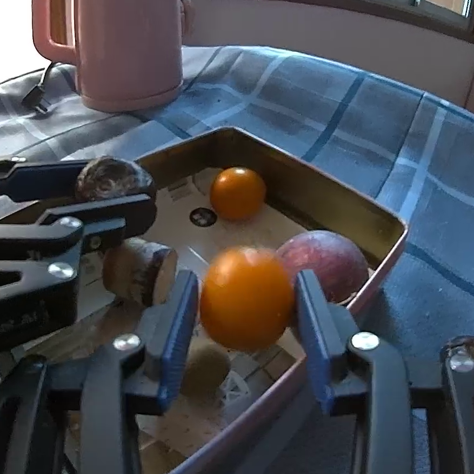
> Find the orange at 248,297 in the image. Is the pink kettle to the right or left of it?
left
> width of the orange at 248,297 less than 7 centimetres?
Yes
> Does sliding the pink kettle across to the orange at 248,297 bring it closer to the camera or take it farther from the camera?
closer
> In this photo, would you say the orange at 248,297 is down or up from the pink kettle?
down
